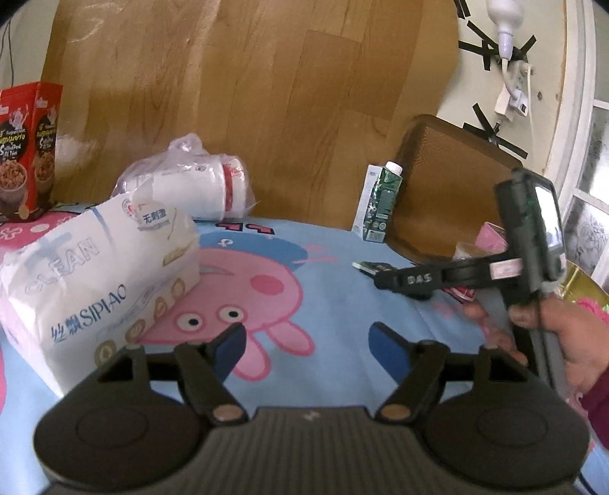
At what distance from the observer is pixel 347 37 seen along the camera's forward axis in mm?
335

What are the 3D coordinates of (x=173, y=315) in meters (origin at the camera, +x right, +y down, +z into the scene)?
(-0.098, 0.038, 0.182)

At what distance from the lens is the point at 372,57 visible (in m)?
0.357

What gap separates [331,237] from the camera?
39.7cm

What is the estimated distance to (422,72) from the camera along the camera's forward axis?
1.226 ft

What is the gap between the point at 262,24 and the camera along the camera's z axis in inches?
12.21

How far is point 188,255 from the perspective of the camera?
189mm

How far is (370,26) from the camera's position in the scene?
32.5 centimetres

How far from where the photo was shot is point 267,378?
0.157 m

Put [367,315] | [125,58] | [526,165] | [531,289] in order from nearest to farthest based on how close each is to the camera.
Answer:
[531,289], [367,315], [125,58], [526,165]

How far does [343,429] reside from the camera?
5.3cm

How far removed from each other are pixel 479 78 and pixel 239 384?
62.5 centimetres

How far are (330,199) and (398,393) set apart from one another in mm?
431

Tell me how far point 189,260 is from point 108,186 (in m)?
0.337

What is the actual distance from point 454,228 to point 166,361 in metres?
0.551

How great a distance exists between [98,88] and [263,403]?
51.3 cm

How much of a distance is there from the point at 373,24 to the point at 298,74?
0.155 m

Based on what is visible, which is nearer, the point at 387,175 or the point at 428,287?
the point at 428,287

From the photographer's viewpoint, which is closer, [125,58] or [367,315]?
[367,315]

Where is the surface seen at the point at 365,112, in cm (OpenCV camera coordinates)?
(8.6, -24.3, 41.0)

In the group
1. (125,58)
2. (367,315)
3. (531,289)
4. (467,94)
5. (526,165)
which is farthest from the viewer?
(526,165)

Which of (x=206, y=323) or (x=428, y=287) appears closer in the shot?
(x=206, y=323)

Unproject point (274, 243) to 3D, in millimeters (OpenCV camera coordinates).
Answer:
(-44, -22, 328)
